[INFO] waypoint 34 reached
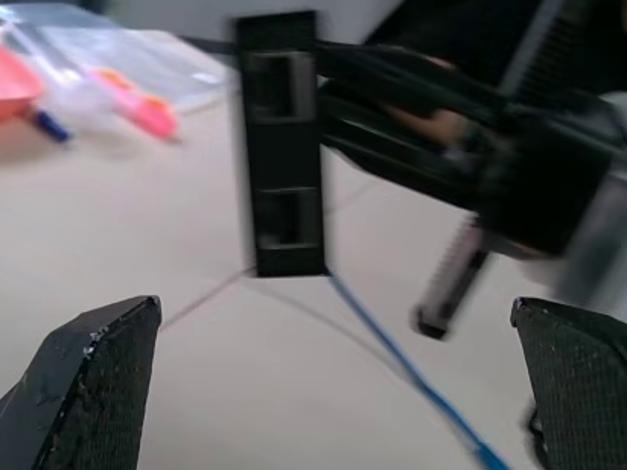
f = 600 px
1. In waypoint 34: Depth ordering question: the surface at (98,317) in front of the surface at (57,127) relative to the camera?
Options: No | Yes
Yes
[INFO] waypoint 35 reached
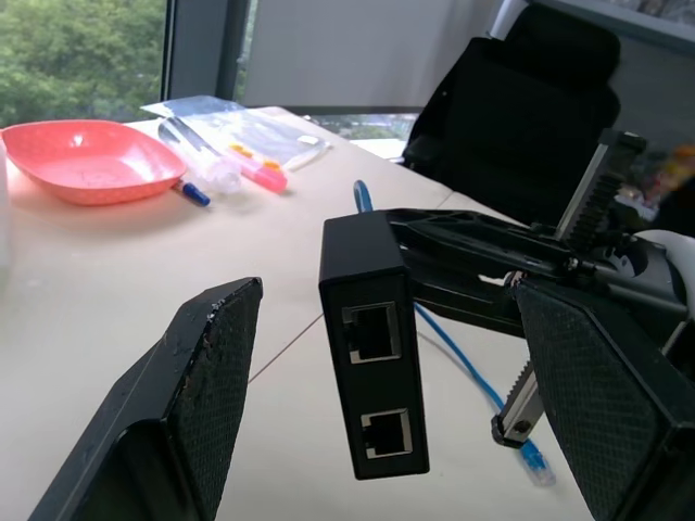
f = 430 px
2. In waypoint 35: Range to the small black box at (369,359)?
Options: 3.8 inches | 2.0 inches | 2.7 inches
3.8 inches
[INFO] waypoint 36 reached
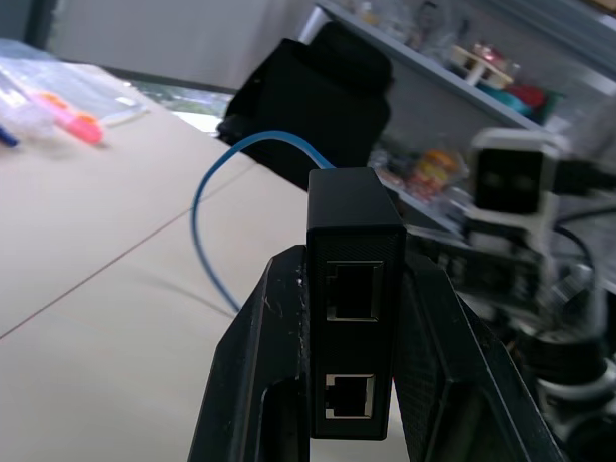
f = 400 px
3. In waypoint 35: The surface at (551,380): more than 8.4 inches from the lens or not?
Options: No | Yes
No
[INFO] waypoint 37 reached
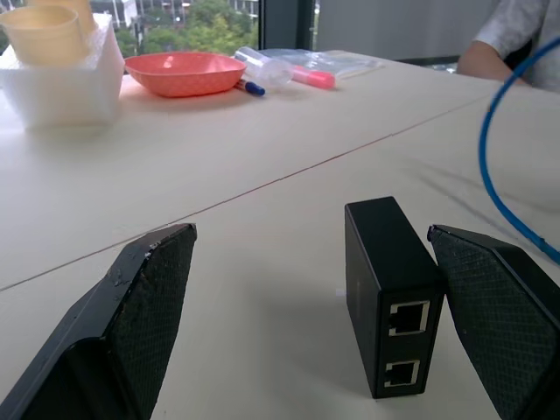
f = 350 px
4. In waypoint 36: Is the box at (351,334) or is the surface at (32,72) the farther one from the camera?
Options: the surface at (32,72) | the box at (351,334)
the surface at (32,72)
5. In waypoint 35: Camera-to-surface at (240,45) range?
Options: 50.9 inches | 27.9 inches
27.9 inches
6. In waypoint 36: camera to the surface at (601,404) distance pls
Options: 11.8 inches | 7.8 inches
11.8 inches
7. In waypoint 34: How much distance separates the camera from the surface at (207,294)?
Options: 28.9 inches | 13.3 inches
13.3 inches
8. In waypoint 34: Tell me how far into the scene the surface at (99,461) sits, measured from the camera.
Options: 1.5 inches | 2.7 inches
2.7 inches
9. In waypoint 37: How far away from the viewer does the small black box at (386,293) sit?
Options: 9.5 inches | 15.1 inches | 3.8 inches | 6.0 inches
3.8 inches
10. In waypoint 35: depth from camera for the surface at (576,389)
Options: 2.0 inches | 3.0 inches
3.0 inches
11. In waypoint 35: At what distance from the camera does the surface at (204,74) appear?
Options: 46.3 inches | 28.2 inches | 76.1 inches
28.2 inches
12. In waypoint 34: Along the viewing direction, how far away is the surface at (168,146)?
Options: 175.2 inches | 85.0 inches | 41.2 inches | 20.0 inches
20.0 inches
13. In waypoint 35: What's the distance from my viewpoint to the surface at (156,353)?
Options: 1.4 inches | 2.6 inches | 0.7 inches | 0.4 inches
2.6 inches
